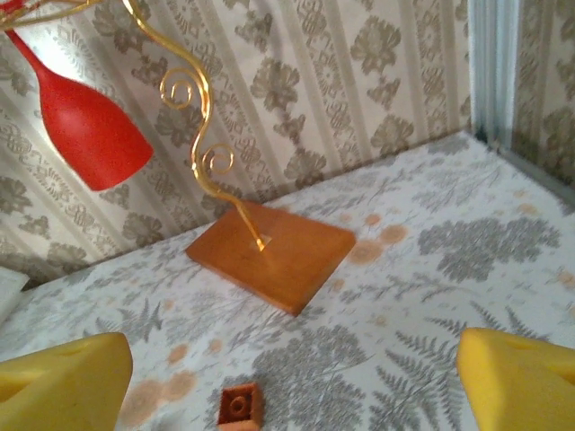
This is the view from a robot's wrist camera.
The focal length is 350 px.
| farther of pixel (84, 257) and pixel (448, 222) | Pixel (84, 257). |
| camera proximity the orange-brown board near (274, 251) vs pixel (262, 121) | The orange-brown board near (274, 251). |
| pixel (35, 254) depth from viewpoint | 57 centimeters. |
| range to pixel (378, 223) | 44 centimeters. |
